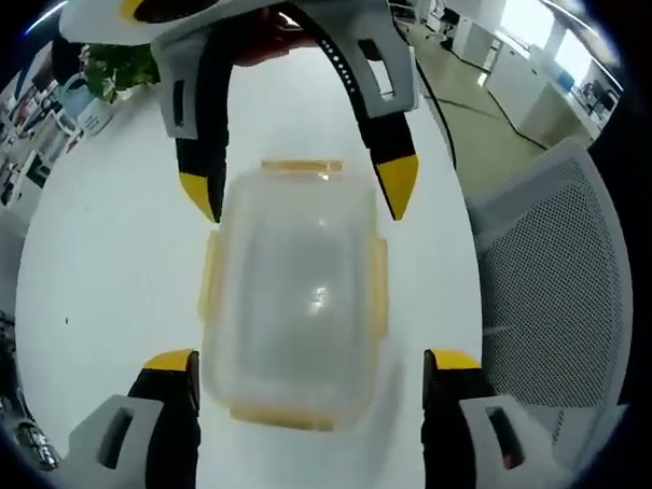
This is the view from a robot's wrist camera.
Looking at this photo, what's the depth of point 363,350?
7.3 in.
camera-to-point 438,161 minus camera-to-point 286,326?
2.6 in.
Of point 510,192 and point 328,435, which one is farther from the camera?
Point 510,192.
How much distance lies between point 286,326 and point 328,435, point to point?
4.6 in.
